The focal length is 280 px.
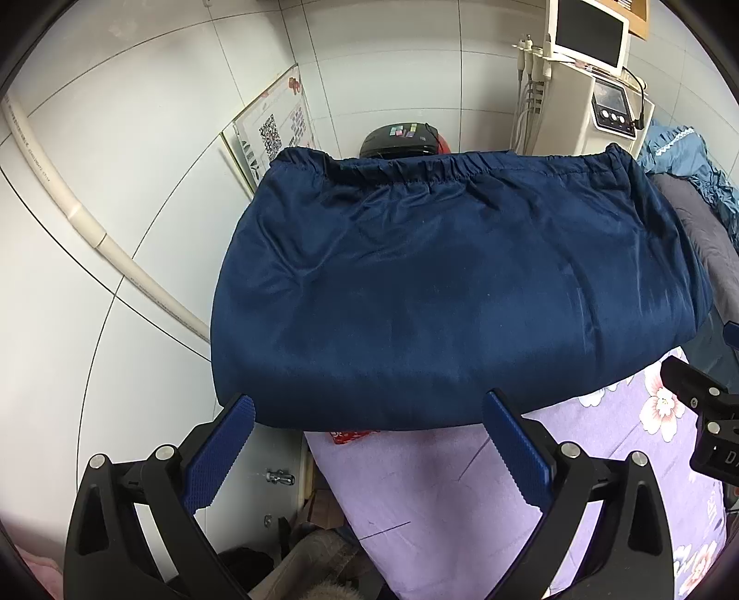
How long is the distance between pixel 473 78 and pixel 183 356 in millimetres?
1358

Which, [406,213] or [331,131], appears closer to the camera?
[406,213]

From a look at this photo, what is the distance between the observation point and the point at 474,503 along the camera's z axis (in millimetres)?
305

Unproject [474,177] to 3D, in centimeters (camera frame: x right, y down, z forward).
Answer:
(10.2, -12.9, 24.2)

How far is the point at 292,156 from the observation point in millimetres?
244

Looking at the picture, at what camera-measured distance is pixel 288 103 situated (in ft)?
2.48

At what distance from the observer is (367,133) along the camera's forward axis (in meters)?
1.13

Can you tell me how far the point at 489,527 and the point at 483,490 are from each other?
0.06m

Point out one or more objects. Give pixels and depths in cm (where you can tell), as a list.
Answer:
- pipe (93,222)
- black-red appliance (402,139): 96.6 cm
- purple floral sheet (444,499): 31.6 cm
- navy blue garment (453,286)

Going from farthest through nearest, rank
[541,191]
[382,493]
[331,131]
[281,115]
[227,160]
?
[331,131], [281,115], [227,160], [382,493], [541,191]

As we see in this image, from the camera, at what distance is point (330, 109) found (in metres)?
1.00

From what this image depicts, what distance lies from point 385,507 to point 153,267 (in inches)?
19.77

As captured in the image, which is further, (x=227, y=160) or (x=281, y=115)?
(x=281, y=115)

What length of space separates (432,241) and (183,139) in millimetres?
492

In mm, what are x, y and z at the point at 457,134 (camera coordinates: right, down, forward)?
(411, -824, 1100)

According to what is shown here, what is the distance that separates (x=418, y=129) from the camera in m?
0.99

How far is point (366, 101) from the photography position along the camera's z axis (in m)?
0.97

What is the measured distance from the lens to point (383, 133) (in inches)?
40.23
